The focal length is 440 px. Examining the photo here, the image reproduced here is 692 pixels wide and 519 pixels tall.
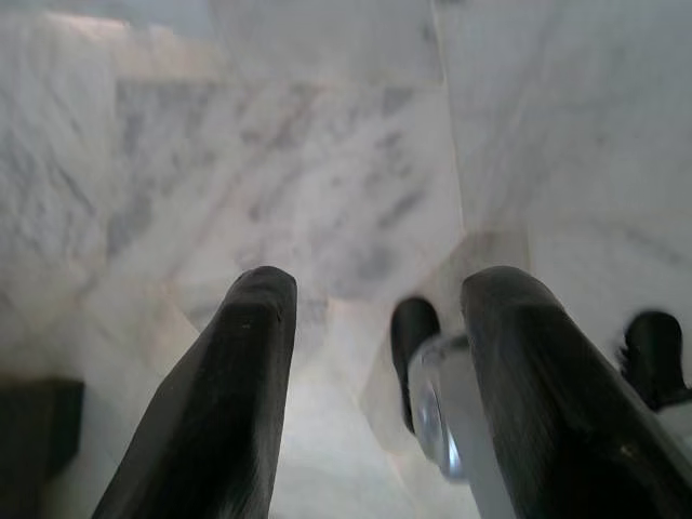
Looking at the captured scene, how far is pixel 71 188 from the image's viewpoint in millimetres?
698

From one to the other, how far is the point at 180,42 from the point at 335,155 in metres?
0.303

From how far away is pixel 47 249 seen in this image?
706 millimetres

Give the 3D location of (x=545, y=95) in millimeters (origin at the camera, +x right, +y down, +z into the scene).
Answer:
(274, -228, 618)

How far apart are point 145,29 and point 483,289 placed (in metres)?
0.776

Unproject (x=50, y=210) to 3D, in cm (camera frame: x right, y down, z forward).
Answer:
(-48.5, -7.6, 70.3)

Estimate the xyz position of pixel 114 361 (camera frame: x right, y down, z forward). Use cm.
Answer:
(-37.6, 16.6, 69.3)

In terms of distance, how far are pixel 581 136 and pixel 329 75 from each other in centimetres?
37.0

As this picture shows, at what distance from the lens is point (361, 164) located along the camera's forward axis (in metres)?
0.644

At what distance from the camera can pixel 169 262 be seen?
676mm

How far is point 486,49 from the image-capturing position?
2.052 ft

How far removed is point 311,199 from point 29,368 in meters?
0.549

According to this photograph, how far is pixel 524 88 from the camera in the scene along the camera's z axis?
2.035 ft

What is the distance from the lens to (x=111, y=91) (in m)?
0.689

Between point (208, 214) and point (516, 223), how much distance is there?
454mm

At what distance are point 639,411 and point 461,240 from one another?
58.2 centimetres

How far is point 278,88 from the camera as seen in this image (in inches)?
25.86

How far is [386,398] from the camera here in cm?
63.5
